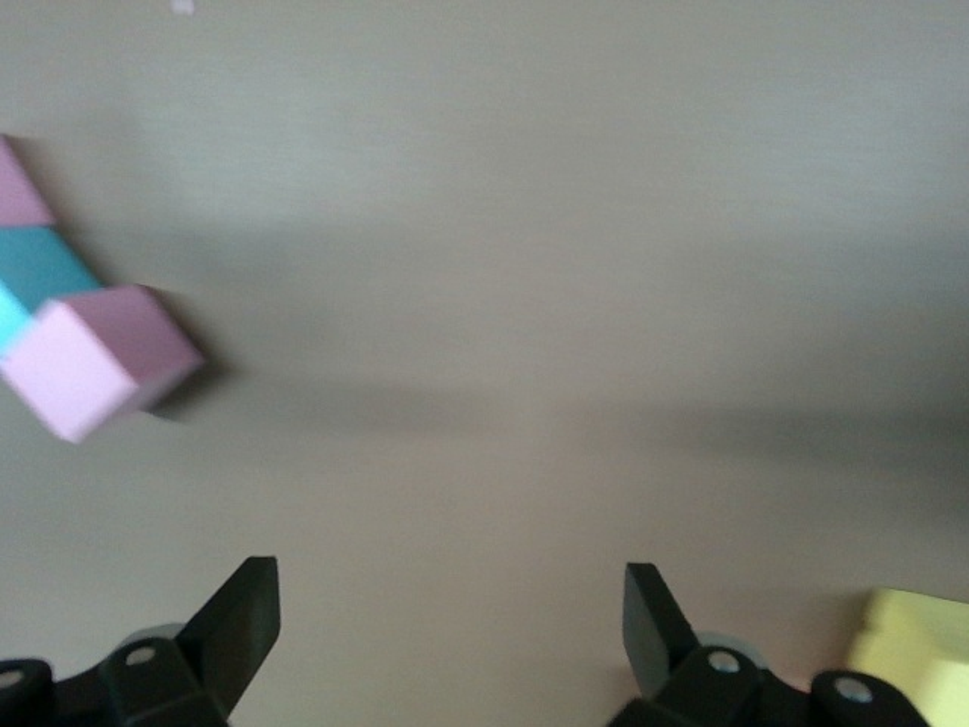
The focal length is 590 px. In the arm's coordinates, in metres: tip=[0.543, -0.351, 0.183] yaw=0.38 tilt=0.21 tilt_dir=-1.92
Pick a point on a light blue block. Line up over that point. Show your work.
Light blue block: at (41, 268)
Going straight down, the gripper lands at: (516, 397)
Gap right in the picture ≈ -0.277 m
Gap up in the picture ≈ 0.081 m
Picture right, in the arm's axes = (cos(yaw), sin(yaw)) = (cos(0.38), sin(0.38)) = (0.929, 0.371)
Picture up, in the arm's axes = (-sin(yaw), cos(yaw)) = (-0.371, 0.929)
Move = gap right * picture right + gap up * picture up = -0.277 * (0.929, 0.371) + 0.081 * (-0.371, 0.929) = (-0.287, -0.028) m
New position = tip + move = (0.543, -0.351) + (-0.287, -0.028) = (0.256, -0.379) m
Length of the move = sqrt((-0.287)^2 + (-0.028)^2) = 0.288 m
Lined up to begin with (within 0.02 m)? 0.288 >= 0.02, so no
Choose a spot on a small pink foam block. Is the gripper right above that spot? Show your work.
Small pink foam block: at (99, 355)
Going straight down, the gripper lands at: (516, 397)
Gap right in the picture ≈ -0.219 m
Gap up in the picture ≈ 0.037 m
Picture right, in the arm's axes = (cos(yaw), sin(yaw)) = (cos(0.38), sin(0.38)) = (0.929, 0.371)
Picture up, in the arm's axes = (-sin(yaw), cos(yaw)) = (-0.371, 0.929)
Move = gap right * picture right + gap up * picture up = -0.219 * (0.929, 0.371) + 0.037 * (-0.371, 0.929) = (-0.217, -0.047) m
New position = tip + move = (0.543, -0.351) + (-0.217, -0.047) = (0.326, -0.398) m
Length of the move = sqrt((-0.217)^2 + (-0.047)^2) = 0.222 m
Lined up (within 0.02 m)? 0.222 >= 0.02, so no
